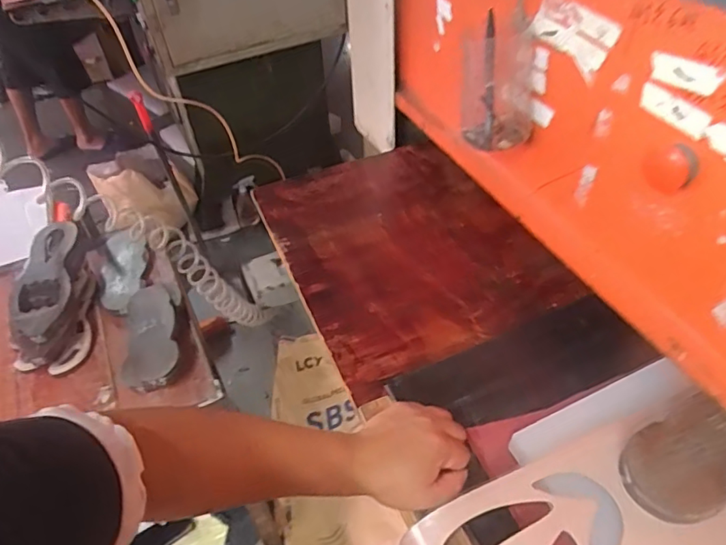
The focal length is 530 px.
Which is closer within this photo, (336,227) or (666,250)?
(666,250)

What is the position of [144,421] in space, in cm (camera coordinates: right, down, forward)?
(-15.4, 10.5, 37.4)

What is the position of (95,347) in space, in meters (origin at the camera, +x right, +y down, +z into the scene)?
(-0.465, 0.131, 0.922)

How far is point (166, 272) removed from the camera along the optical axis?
41.27 inches

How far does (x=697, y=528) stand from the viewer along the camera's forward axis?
0.40 m

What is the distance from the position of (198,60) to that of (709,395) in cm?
157.2

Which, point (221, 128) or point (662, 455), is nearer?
point (662, 455)

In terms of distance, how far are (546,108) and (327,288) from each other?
319 millimetres

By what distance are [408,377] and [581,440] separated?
17.1cm

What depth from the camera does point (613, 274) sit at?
0.52 metres

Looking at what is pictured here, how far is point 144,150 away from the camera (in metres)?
2.23

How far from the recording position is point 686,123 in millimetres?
410

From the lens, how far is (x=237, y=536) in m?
1.19

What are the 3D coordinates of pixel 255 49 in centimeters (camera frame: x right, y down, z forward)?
(-31.9, -66.2, 157.8)

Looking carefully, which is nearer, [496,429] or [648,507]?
[648,507]

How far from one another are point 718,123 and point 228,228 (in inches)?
78.47

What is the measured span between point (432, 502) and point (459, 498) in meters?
0.02

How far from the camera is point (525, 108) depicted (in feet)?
1.82

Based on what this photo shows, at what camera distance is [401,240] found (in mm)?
710

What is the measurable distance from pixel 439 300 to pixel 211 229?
1.73 meters

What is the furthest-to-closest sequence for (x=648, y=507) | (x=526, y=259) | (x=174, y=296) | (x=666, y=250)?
(x=174, y=296)
(x=526, y=259)
(x=666, y=250)
(x=648, y=507)

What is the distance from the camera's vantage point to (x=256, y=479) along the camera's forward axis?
41.2 cm

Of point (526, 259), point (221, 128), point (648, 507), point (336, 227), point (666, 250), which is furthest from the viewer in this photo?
point (221, 128)
